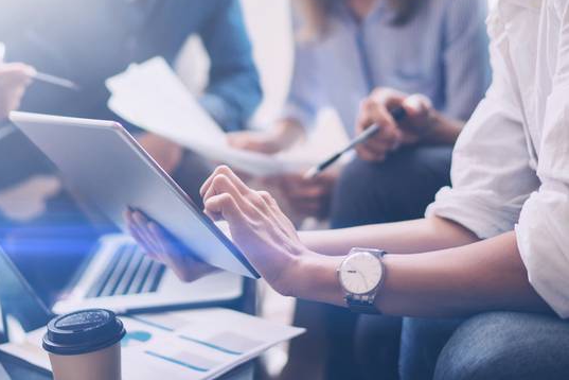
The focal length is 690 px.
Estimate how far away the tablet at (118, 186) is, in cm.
70.7
